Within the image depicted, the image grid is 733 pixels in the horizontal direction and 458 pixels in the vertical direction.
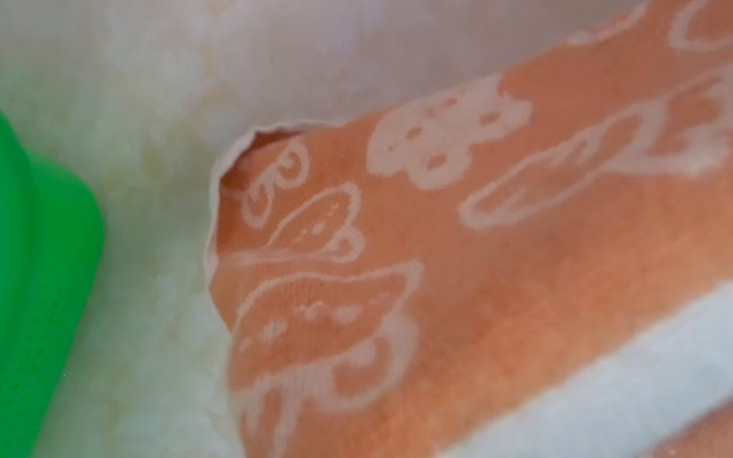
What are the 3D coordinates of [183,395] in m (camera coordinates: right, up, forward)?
(-0.095, -0.078, 0.283)

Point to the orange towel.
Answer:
(534, 232)

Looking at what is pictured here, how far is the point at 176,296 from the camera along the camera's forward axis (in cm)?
28.1

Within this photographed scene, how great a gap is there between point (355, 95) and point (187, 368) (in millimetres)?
154

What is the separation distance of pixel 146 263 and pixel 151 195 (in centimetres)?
3.3

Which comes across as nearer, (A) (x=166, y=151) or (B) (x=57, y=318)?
(B) (x=57, y=318)

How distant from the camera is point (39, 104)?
0.963 ft

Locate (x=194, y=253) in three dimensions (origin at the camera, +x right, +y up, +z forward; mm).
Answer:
(-89, -11, 278)

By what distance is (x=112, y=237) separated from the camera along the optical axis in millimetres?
288

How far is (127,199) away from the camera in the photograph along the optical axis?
0.285m

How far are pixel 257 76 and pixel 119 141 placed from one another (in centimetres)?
8.4

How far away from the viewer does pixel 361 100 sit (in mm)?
258

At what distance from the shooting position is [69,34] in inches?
11.34

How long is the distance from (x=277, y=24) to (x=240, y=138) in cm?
5.6

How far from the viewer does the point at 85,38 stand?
286 millimetres

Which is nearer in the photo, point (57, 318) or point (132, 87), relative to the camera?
point (57, 318)

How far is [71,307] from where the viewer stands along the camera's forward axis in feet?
0.873
